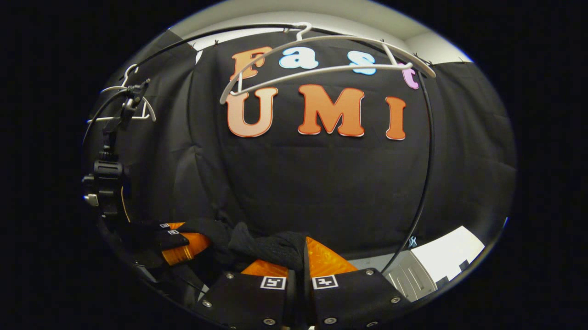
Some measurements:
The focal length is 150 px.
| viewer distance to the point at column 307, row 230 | 87.7 centimeters |
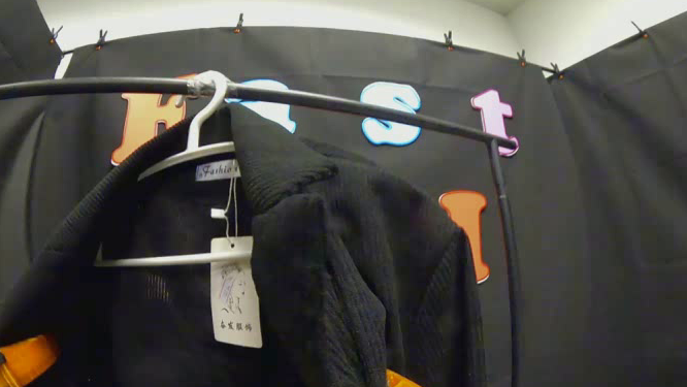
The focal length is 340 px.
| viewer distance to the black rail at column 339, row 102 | 36.4 centimeters |
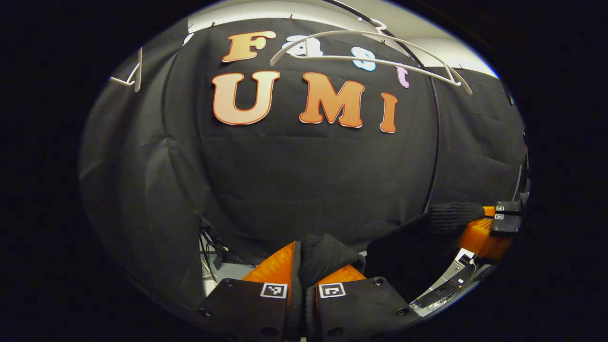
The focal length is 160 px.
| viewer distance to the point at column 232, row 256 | 82.2 centimeters |
